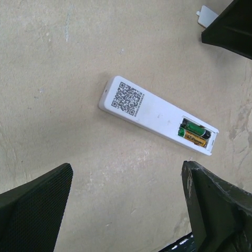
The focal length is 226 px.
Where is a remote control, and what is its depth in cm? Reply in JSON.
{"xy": [146, 110], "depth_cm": 23.0}
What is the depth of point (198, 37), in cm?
28.2
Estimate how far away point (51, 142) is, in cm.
21.1
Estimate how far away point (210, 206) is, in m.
0.099
